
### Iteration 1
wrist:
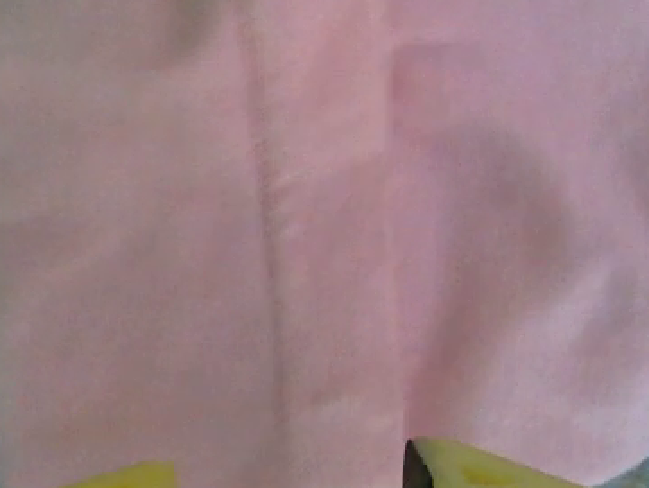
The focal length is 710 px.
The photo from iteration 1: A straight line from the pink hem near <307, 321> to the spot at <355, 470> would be 0.033m long.
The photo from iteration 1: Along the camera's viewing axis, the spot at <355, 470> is 0.143m out.

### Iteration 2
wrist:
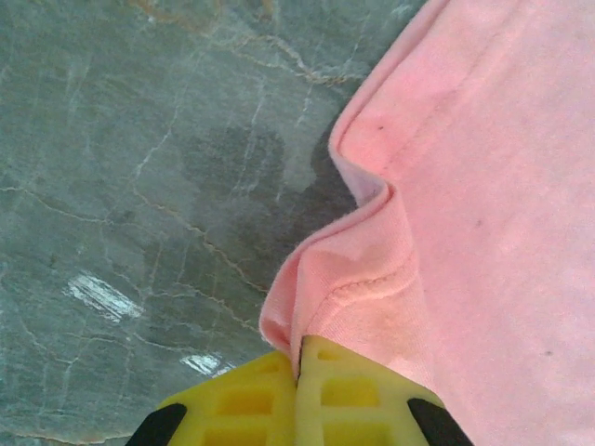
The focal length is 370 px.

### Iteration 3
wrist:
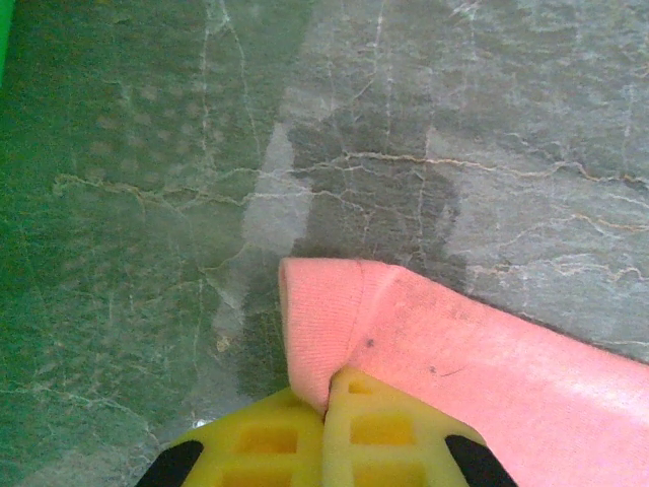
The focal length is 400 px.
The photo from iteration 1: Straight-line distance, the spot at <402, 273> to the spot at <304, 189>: 0.025m.
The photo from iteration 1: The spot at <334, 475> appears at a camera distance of 0.143m.
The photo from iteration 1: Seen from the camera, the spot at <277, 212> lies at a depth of 0.131m.
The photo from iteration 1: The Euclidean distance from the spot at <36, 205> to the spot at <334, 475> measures 0.078m.
